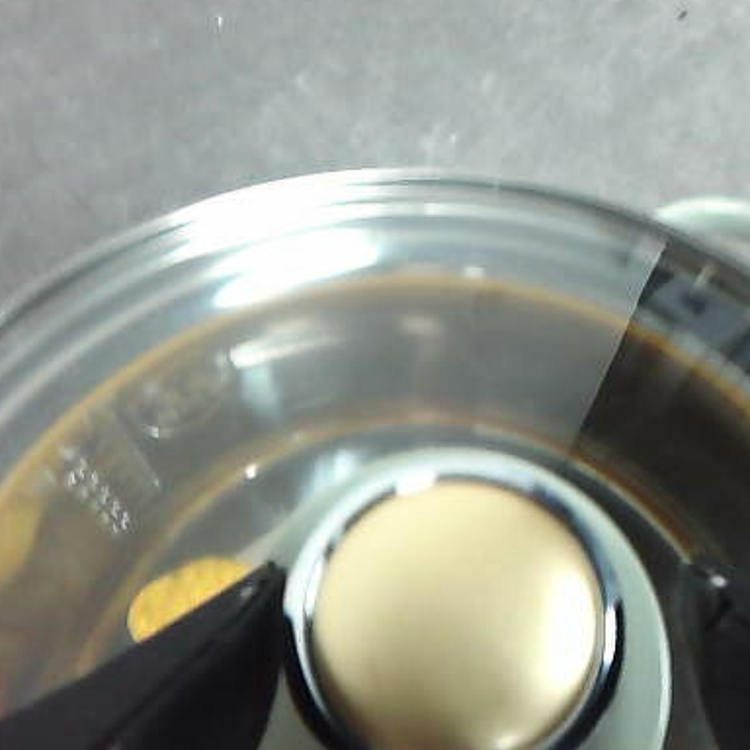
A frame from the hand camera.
Operator: In which horizontal direction in the image should the gripper be moved to increase its clearance from the lid at [434, 313]?
Robot: right
Operator: Quick one: is the lid at [434, 313] farther from the lens than the knob at [456, 624], or closer?
Robot: farther
Operator: Answer up or down. In the frame, which way is the lid at [434, 313] from the knob at [456, 624]?
Robot: up
